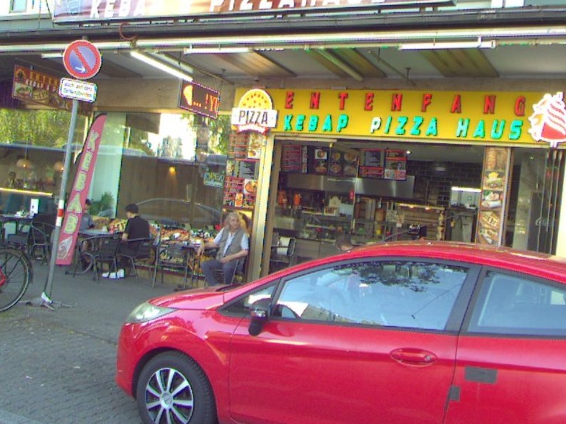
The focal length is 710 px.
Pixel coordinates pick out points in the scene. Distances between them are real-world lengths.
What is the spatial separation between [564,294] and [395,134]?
20.9 feet

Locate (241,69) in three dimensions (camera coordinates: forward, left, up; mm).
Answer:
(10887, 648, 2098)

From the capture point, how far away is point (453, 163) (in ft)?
51.3

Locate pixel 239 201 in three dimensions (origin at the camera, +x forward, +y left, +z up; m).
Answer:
(11.27, 0.71, 0.17)

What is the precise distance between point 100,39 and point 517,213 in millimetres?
7639

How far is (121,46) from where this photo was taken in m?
9.69

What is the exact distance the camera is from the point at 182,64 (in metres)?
9.91

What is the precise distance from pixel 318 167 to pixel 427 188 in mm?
2917

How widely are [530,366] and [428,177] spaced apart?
41.0 ft

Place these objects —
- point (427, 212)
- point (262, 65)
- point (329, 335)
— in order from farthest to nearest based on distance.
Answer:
point (427, 212) > point (262, 65) > point (329, 335)

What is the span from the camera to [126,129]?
12.8m

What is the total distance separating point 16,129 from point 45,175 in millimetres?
2289

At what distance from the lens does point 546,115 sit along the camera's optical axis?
359 inches

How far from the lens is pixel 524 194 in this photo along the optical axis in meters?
12.8

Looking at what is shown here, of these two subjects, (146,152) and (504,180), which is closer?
(504,180)

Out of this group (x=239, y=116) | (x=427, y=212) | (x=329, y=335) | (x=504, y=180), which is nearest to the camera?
(x=329, y=335)

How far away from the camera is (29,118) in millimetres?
16129

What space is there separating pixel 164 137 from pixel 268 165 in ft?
7.19

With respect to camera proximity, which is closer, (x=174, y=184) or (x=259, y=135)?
(x=259, y=135)

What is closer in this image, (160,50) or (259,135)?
(160,50)

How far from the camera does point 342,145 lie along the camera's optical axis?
11.0 meters

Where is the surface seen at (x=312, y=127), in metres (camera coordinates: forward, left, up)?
(10.62, -0.42, 1.21)

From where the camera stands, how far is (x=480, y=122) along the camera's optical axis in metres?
9.53
